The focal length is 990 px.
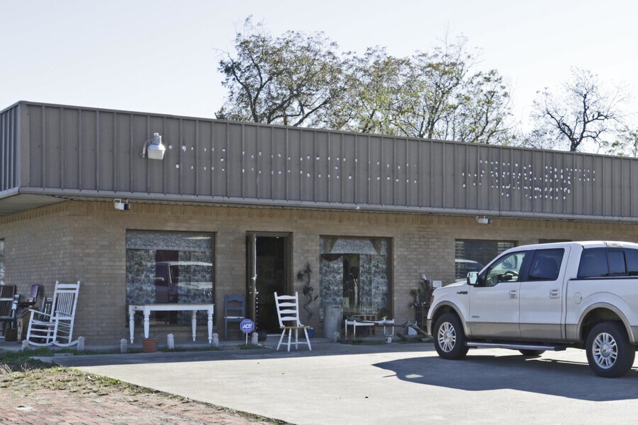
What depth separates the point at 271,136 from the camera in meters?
21.6

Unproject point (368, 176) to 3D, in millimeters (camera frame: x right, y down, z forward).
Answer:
(1133, -814, 22671)

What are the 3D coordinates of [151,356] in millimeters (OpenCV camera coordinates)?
(-3080, 2694, 18976)

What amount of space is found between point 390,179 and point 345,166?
4.00 ft

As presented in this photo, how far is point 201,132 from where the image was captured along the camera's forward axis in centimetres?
2101

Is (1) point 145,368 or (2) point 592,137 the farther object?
(2) point 592,137

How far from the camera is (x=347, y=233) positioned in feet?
77.0

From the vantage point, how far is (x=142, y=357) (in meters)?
18.7

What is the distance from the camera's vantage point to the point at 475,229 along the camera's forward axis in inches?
989

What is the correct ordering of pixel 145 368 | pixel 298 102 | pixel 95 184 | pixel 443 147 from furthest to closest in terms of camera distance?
pixel 298 102 → pixel 443 147 → pixel 95 184 → pixel 145 368

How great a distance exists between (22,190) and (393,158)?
26.8 feet

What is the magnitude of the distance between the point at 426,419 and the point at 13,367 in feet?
29.2

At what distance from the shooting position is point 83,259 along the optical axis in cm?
2072

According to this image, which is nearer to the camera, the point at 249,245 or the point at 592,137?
the point at 249,245

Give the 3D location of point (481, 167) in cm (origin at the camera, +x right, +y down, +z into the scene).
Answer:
(401, -113, 2433)

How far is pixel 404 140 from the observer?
2322 cm

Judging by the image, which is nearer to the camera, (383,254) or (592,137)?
(383,254)

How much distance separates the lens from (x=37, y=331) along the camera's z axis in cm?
2076

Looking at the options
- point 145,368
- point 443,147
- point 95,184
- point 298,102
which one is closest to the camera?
point 145,368

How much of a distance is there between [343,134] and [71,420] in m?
12.9

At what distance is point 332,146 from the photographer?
22333 mm

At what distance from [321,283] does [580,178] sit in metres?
7.72

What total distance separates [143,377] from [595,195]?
15.2m
